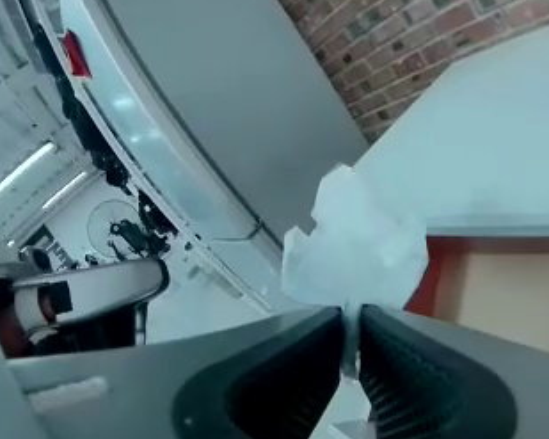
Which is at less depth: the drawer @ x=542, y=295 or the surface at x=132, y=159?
the drawer @ x=542, y=295
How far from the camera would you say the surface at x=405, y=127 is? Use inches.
16 inches
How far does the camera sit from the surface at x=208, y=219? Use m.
0.80 meters
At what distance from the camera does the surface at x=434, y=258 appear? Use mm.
399 millimeters
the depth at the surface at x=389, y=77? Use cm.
72 centimeters
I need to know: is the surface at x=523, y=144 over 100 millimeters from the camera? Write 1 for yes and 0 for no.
1
